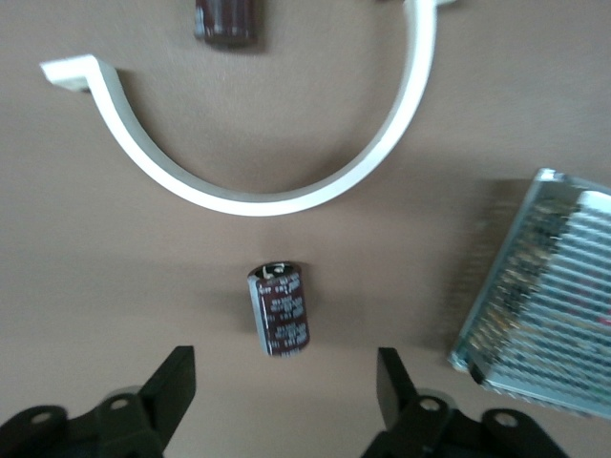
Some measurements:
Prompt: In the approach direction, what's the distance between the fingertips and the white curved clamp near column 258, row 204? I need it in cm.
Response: 3.0 centimetres.

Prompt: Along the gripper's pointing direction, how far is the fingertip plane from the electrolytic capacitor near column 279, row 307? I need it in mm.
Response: The electrolytic capacitor near column 279, row 307: 37 millimetres.

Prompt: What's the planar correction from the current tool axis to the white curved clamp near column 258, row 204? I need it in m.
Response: The in-plane displacement from the gripper axis to the white curved clamp near column 258, row 204 amounts to 0.015 metres left and 0.074 metres up.

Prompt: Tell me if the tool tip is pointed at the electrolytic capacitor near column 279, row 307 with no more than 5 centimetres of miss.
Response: yes

